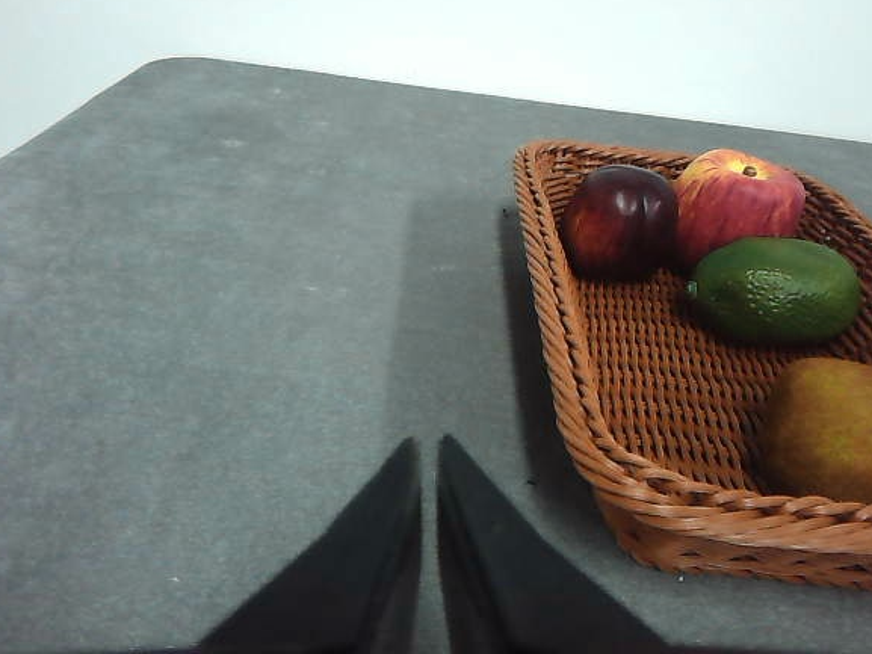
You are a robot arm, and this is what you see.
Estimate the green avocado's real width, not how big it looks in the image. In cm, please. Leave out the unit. 5.3
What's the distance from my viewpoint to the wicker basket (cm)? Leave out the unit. 19.5
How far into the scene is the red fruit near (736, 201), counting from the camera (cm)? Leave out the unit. 36.3
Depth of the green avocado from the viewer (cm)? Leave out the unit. 32.5
